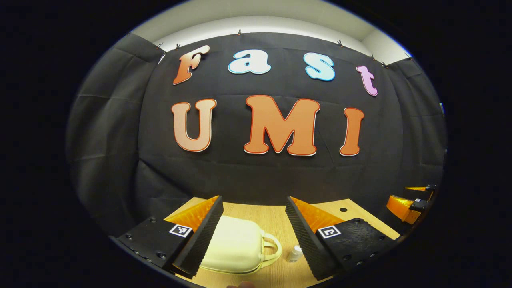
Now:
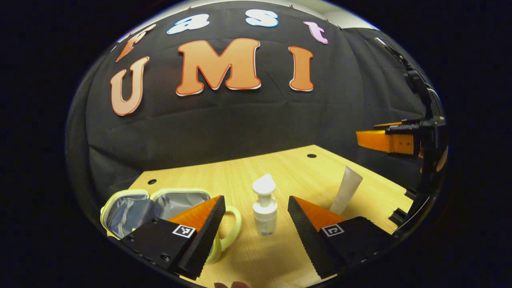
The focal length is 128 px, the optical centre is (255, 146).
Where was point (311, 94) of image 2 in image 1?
[356, 157]
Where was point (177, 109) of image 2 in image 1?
[241, 162]
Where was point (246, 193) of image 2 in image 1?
[286, 235]
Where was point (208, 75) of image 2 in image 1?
[273, 138]
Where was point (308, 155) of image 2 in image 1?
[340, 209]
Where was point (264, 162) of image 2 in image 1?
hidden
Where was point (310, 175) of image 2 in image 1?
hidden
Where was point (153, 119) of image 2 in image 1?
[219, 164]
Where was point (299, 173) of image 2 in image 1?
hidden
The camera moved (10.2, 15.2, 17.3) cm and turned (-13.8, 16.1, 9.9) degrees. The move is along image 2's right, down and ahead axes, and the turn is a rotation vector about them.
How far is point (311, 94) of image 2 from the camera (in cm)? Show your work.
In image 1: (356, 157)
Lens distortion: too large to triangulate
Estimated depth ≈ 63.9 cm
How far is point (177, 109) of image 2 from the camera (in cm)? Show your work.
In image 1: (241, 162)
Lens distortion: too large to triangulate
Estimated depth ≈ 47.7 cm
